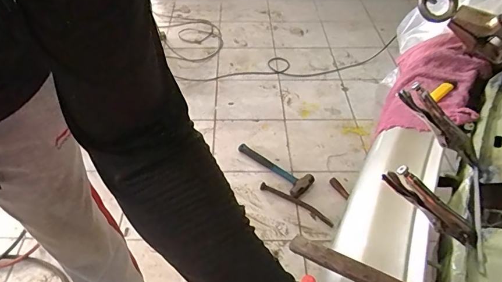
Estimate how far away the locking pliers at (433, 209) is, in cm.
45.1
